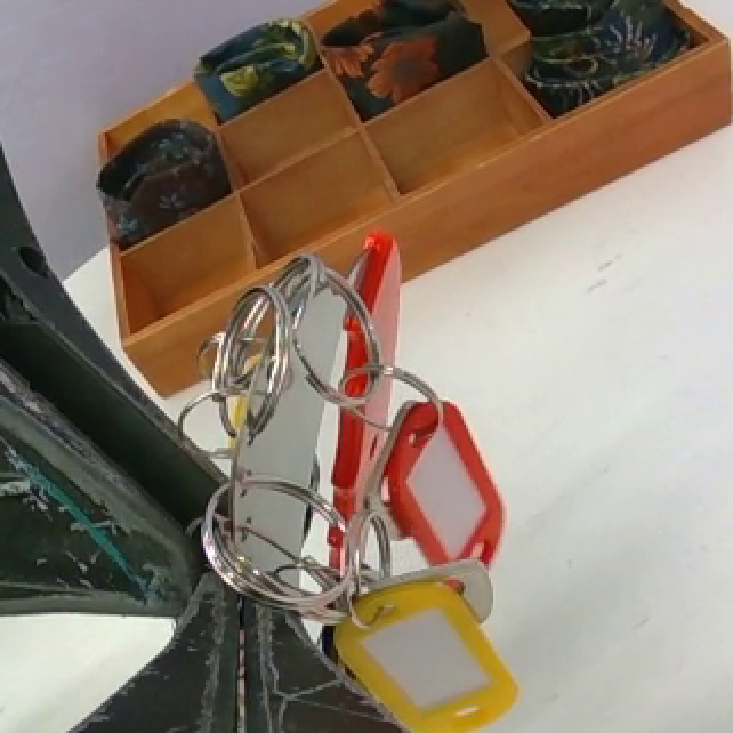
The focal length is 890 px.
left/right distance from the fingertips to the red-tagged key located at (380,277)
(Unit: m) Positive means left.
-0.025
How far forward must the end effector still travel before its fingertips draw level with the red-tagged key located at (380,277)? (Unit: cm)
5.0
